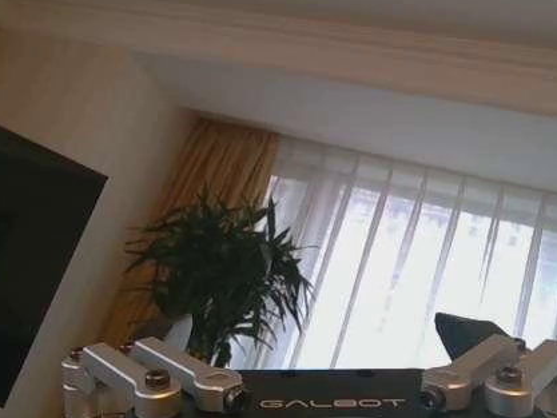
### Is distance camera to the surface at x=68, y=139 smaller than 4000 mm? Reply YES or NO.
YES

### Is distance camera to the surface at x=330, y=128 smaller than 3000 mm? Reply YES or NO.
YES

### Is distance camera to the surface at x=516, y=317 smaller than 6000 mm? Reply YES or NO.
YES

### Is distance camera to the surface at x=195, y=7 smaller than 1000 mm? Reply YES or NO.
NO

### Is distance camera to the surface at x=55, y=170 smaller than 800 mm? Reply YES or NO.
NO

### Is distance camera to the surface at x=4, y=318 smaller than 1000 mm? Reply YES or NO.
NO

